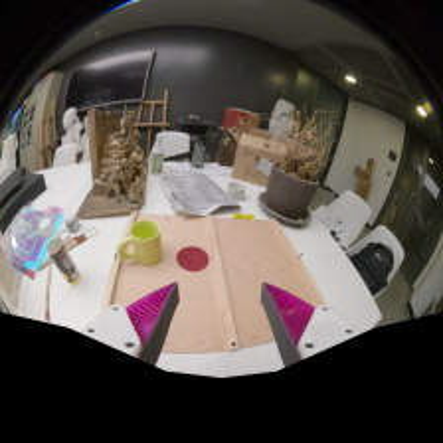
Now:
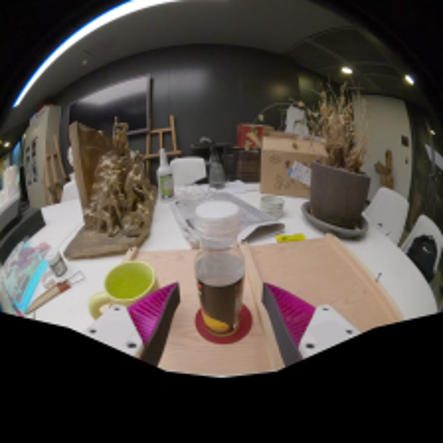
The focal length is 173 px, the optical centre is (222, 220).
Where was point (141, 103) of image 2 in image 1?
[140, 75]
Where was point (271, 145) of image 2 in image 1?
[247, 141]
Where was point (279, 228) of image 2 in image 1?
[237, 208]
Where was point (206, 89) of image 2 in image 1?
[204, 70]
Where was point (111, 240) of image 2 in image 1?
[118, 204]
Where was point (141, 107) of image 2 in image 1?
[139, 78]
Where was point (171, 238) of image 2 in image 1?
[160, 206]
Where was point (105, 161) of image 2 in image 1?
[114, 141]
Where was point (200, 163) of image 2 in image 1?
[185, 138]
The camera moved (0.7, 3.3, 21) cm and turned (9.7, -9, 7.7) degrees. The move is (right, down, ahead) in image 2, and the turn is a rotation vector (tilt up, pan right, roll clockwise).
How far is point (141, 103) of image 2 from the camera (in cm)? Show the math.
In image 1: (140, 75)
Lens distortion: too large to triangulate
Depth: about 170.5 cm
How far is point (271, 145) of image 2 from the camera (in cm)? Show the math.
In image 1: (247, 141)
Lens distortion: too large to triangulate
Depth: about 72.4 cm
